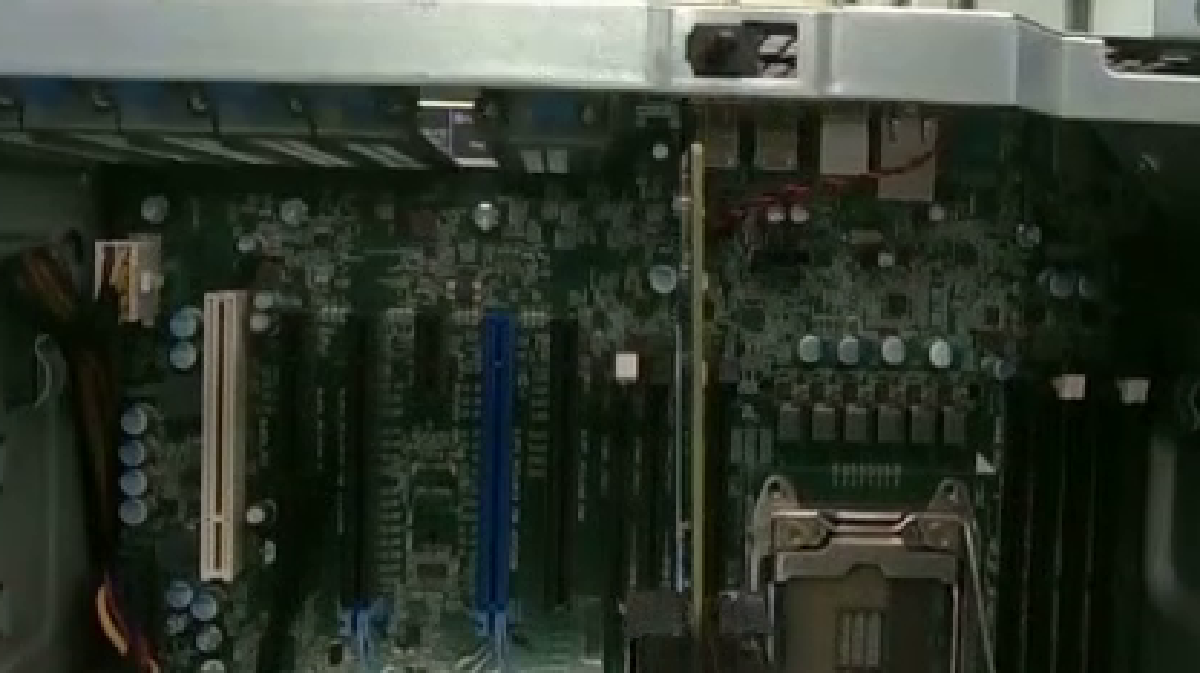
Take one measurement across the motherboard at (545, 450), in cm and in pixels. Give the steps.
True span ≈ 27.2 cm
Endpoints: (123, 497), (1001, 401)
Apparent span = √((1001 − 123)² + (497 − 401)²) = 883 px
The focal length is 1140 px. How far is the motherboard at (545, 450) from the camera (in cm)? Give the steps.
Distance from the camera = focal length × true span ÷ apparent span = 1140 × 27.2 ÷ 883 = 35.1 cm
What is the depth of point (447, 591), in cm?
35.2
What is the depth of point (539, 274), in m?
0.35
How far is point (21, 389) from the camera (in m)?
0.30
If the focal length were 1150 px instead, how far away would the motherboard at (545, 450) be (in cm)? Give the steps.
Distance from the camera = focal length × true span ÷ apparent span = 1150 × 27.2 ÷ 883 = 35.4 cm
